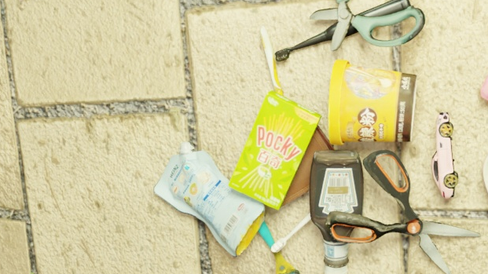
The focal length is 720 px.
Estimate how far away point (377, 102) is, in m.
0.947
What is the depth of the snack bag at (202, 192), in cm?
113.0
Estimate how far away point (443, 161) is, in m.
0.998
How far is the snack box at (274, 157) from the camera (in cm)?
105.3
